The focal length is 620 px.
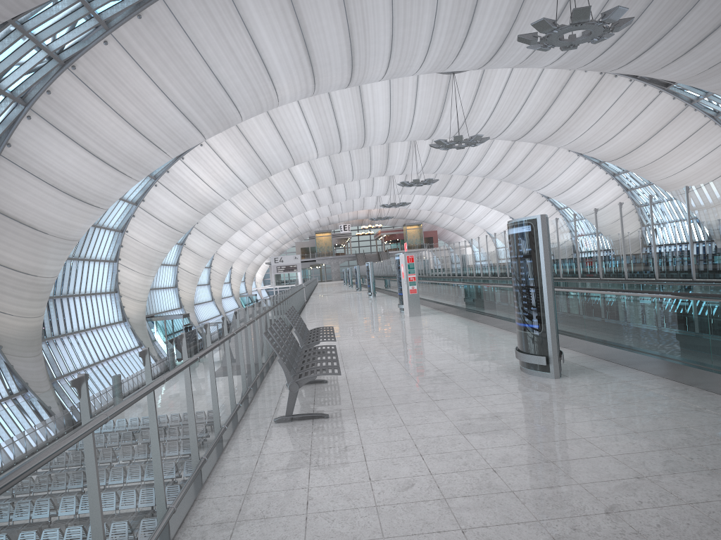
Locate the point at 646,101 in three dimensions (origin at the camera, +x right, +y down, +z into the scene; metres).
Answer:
(20.41, -12.03, 44.53)

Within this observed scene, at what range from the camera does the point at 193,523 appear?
3710 mm

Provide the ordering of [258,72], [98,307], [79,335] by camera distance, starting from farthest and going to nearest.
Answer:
[98,307] > [79,335] > [258,72]

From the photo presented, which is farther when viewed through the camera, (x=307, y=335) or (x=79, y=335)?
(x=79, y=335)

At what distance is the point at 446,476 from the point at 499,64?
109 ft

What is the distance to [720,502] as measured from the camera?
11.0 feet

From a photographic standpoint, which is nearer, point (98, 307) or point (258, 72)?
point (258, 72)

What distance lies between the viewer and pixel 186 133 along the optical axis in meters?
30.0

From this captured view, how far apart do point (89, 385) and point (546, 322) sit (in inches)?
216

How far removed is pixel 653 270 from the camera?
976cm

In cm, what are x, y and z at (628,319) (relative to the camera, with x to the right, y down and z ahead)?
(324, 60, 755)

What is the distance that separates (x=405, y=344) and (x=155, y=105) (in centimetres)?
2016

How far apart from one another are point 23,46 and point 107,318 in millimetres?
25365

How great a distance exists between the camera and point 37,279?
2959 cm

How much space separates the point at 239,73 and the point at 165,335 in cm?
3020

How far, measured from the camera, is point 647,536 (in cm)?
305

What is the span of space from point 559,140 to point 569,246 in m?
41.1

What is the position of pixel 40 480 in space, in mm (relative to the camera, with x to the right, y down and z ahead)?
(-1154, 761, 2253)

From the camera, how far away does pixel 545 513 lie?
11.2 feet

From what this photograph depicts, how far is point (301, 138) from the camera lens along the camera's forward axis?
4564 centimetres

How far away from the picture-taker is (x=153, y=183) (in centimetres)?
4283

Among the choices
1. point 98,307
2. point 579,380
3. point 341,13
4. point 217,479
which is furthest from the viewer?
point 98,307

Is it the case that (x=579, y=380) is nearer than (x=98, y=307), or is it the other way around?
(x=579, y=380)
